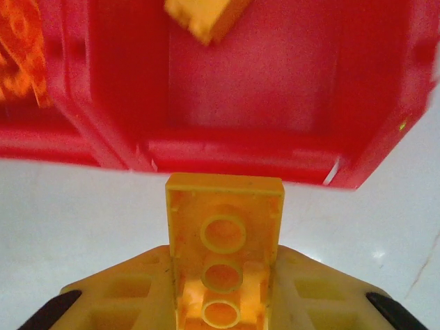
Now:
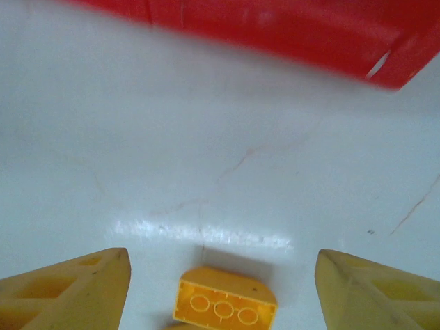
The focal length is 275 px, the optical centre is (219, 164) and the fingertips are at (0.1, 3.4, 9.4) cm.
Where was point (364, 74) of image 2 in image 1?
[321, 182]
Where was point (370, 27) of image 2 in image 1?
[313, 152]
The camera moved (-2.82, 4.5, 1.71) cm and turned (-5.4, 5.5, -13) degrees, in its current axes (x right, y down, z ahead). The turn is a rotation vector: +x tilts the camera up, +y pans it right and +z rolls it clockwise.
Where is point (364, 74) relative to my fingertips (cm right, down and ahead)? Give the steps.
Match in image 1: (321, 182)
Lens distortion: small
Without the rotation = (321, 182) rotated by (5.4, -5.5, 13) degrees = (288, 175)
Parallax in y = 175 - 74 = 101 px
Pixels from centre = 175 - 164 = 11 px
Depth = (focal length * move down - pixels from centre * move ahead) / parallax = (275 * 4.5 - 11 * 1.71) / 101 = (1237.5 - 18.81) / 101 = 1218.69 / 101 = 12.1 cm
Right of the camera = (x - centre x) * depth / focal length = (364 - 219) * 12.1 / 275 = 6.4 cm
Down from the camera = (y - centre y) * depth / focal length = (74 - 164) * 12.1 / 275 = -4.0 cm
From the fingertips = (right, down, depth) - fingertips = (6.4, -4.0, 12.1) - (0.1, 3.4, 9.4) = (6.3, -7.4, 2.7) cm
Would the fingertips close on that exact spot? no
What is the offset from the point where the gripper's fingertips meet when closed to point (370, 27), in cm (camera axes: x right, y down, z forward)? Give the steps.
Match in image 1: (313, 152)
Lens distortion: small
Without the rotation = (313, 152) rotated by (5.4, -5.5, 13) degrees = (288, 145)
Parallax in y = 145 - 27 = 118 px
Pixels from centre = 145 - 164 = -19 px
Depth = (focal length * move down - pixels from centre * move ahead) / parallax = (275 * 4.5 - (-19) * 1.71) / 118 = (1237.5 - (-32.49)) / 118 = 1269.99 / 118 = 10.8 cm
Right of the camera = (x - centre x) * depth / focal length = (370 - 219) * 10.8 / 275 = 5.9 cm
Down from the camera = (y - centre y) * depth / focal length = (27 - 164) * 10.8 / 275 = -5.4 cm
From the fingertips = (right, down, depth) - fingertips = (5.9, -5.4, 10.8) - (0.1, 3.4, 9.4) = (5.8, -8.8, 1.4) cm
Would the fingertips close on that exact spot? no
